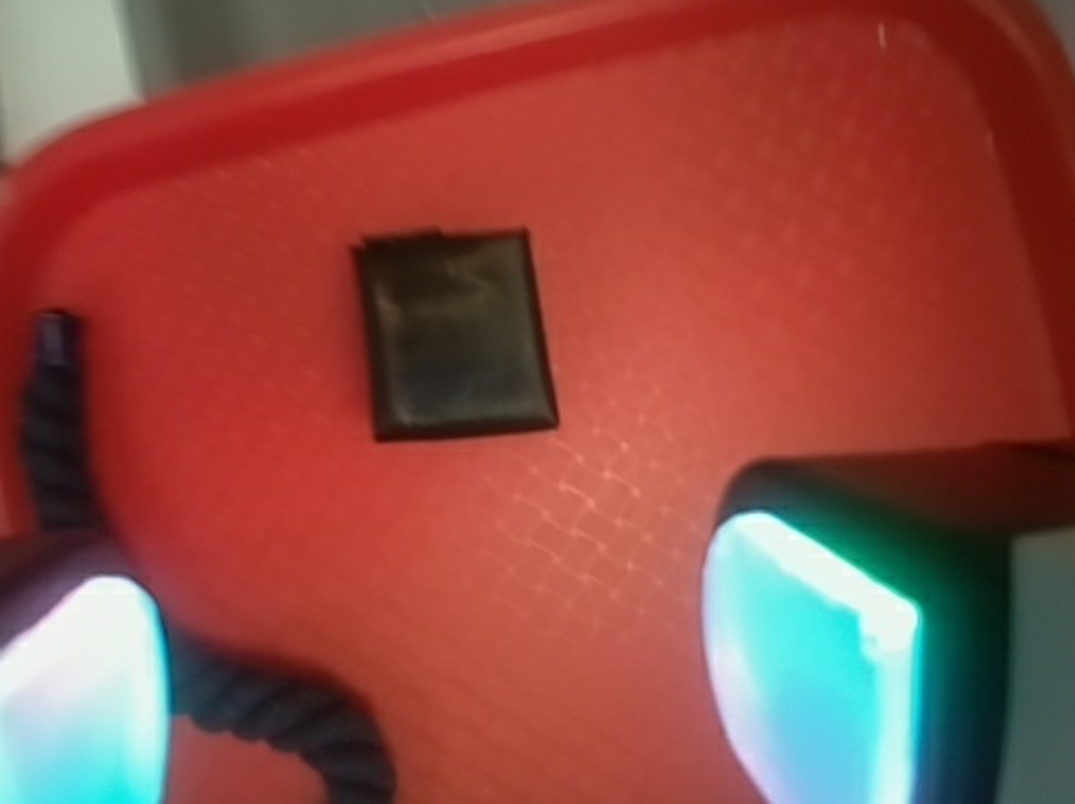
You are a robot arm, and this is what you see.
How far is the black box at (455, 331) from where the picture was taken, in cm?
17.4

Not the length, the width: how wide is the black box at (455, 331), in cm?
4.2

